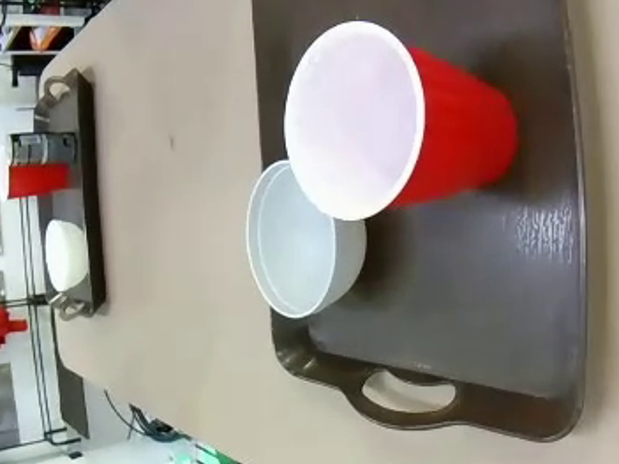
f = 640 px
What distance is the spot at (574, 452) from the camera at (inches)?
13.5

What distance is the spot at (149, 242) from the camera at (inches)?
31.8

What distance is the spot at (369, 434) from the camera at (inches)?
19.2

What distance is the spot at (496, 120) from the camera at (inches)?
13.6

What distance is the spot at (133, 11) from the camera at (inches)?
31.9

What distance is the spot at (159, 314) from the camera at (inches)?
31.1

